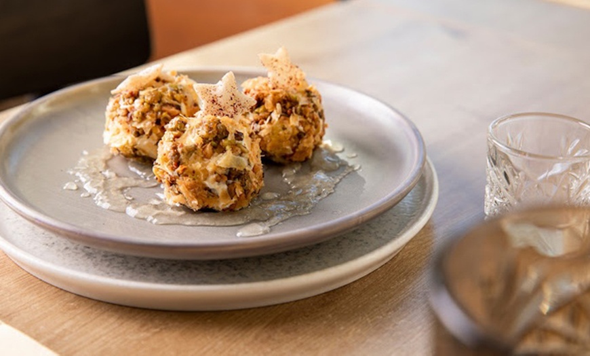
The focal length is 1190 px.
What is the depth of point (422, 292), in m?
0.556
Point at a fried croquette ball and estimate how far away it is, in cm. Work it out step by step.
Pixel: (211, 152)
Edge pixels: (199, 209), (229, 72)
Apparent span = √((229 - 199)² + (209 - 72)²) = 140 px
Physical span ≈ 6.9 cm
Distance from the camera = focal length · physical span / apparent span = 1190 · 6.9 / 140 = 58.6 cm
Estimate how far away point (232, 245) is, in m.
0.523
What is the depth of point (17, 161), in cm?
63.6
